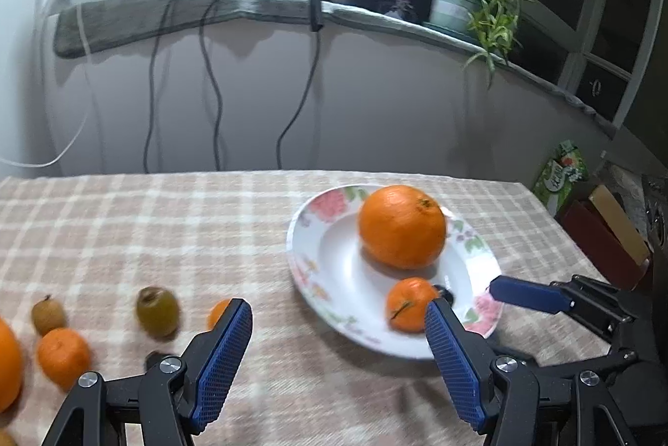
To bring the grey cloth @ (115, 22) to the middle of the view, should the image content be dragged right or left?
right

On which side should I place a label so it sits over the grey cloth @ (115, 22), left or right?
left

